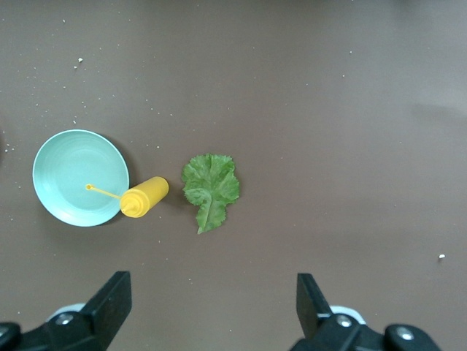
Q1. Grasp planning: width of the lettuce leaf? Use millimeters.
A1. 108

Q2. Camera distance of the lettuce leaf? Use millimeters.
A2. 577

